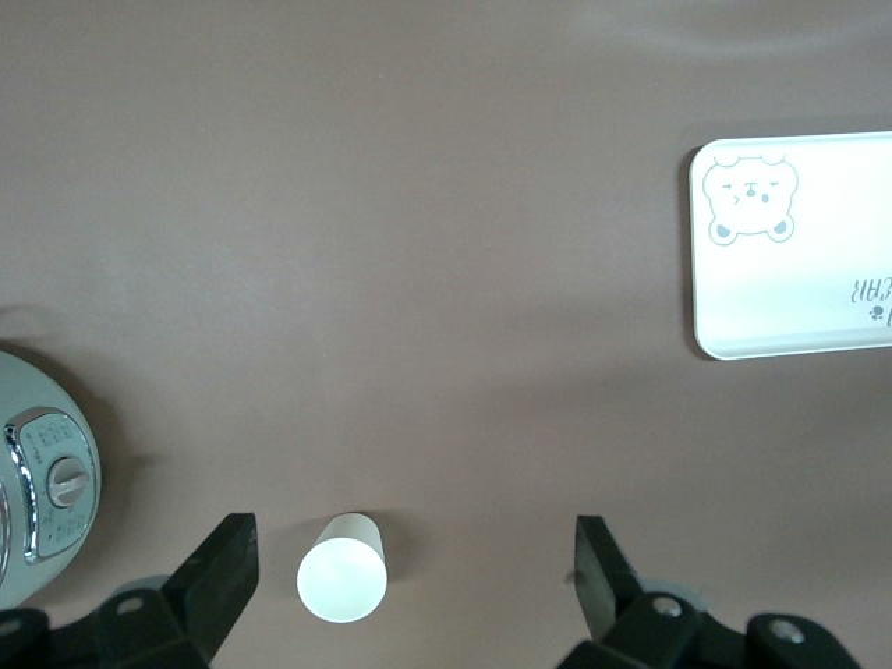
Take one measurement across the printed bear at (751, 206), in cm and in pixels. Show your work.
Actual span ≈ 7.8 cm
Opposite edges: (749, 157), (753, 234)
Apparent span = √((753 - 749)² + (234 - 157)²) = 77 px
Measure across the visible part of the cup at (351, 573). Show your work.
Actual span ≈ 7.3 cm
Opposite edges: (313, 546), (383, 595)
Apparent span = √((383 - 313)² + (595 - 546)²) = 85 px
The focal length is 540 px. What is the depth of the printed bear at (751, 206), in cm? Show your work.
Depth = focal length × actual span / apparent span = 540 × 7.8 / 77 = 54.7 cm
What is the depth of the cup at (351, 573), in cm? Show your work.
Depth = focal length × actual span / apparent span = 540 × 7.3 / 85 = 46.4 cm
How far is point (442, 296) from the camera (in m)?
0.535
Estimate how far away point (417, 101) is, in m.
0.519
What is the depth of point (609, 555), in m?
0.126
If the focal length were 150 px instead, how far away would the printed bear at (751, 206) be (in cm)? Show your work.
Depth = focal length × actual span / apparent span = 150 × 7.8 / 77 = 15.2 cm
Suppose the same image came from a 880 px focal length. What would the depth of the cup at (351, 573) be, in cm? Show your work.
Depth = focal length × actual span / apparent span = 880 × 7.3 / 85 = 75.6 cm
